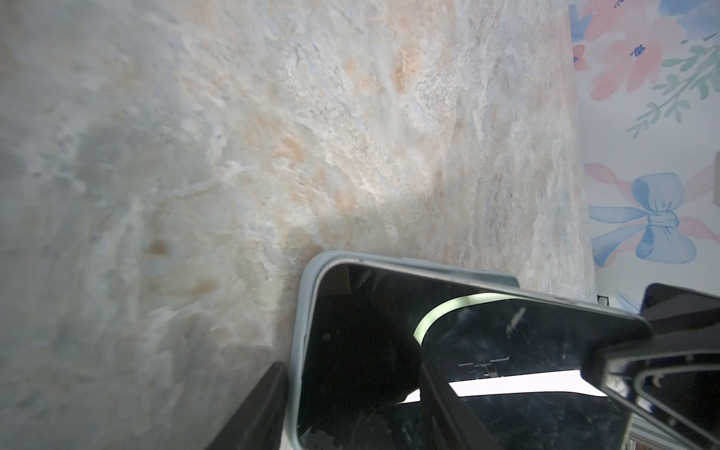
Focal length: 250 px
What's the distance from my viewpoint to the case wall seen at (300,351)?
a. 0.173 meters
b. 0.092 meters
b
Depth of point (102,299) from the viewer?
a. 0.136 meters
b. 0.034 meters
c. 0.068 meters
d. 0.017 meters
c
Need the closer of point (516,79) and point (625,210) to the camera.
a. point (625,210)
b. point (516,79)
b
Who is nearer to the camera, point (511,226) or point (276,182)?
a. point (276,182)
b. point (511,226)
a
Point (545,219): how much farther than point (122,379)?
a. 0.521 meters
b. 0.817 meters
c. 0.212 meters
d. 0.332 meters
c
